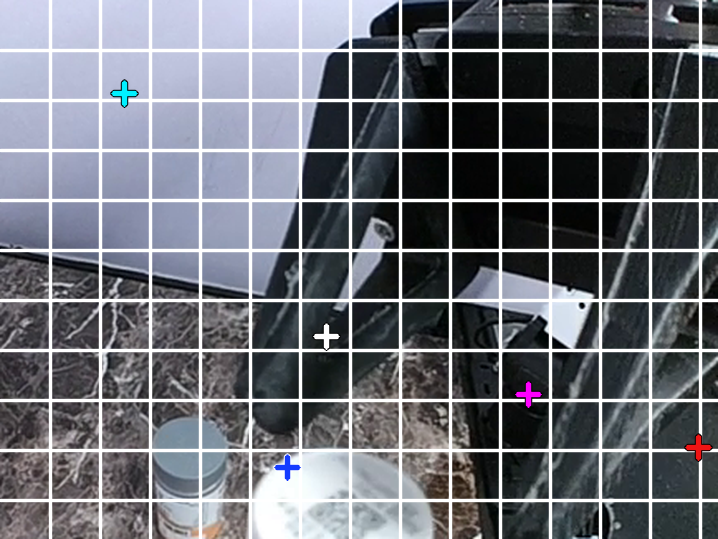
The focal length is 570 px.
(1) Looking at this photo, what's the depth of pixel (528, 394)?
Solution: 48.2 centimeters
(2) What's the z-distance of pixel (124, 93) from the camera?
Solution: 58.3 centimeters
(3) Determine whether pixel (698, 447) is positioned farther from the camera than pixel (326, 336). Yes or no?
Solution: Yes
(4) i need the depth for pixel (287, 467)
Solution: 7.8 centimeters
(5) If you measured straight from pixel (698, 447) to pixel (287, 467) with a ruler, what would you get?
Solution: 72.8 centimeters
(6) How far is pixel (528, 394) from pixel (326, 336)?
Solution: 41.6 centimeters
